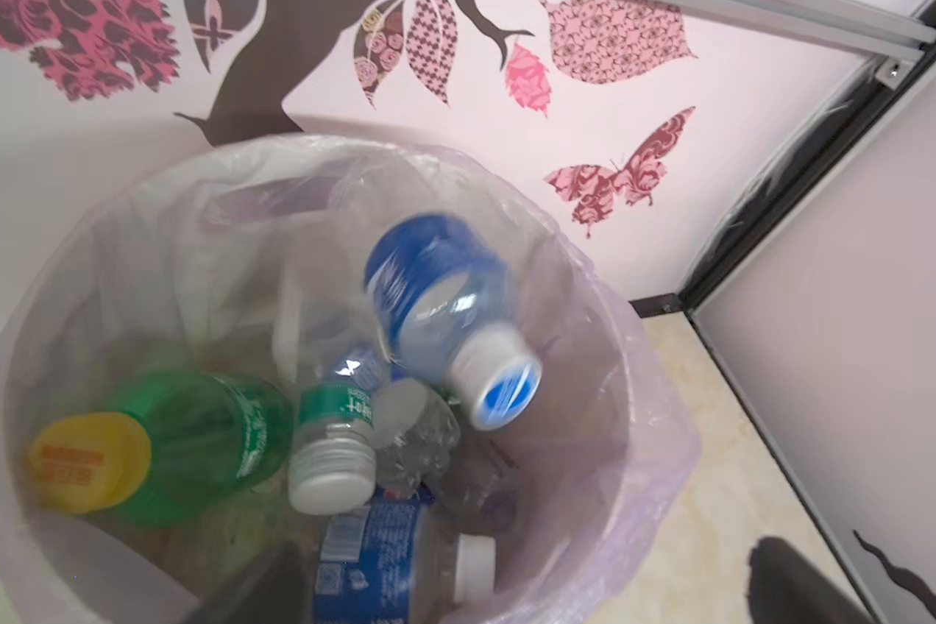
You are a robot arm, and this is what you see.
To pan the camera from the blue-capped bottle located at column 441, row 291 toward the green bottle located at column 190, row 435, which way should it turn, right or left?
left
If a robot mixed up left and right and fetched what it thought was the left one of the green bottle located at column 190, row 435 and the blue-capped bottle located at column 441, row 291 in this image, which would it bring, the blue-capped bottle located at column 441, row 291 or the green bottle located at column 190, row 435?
the blue-capped bottle
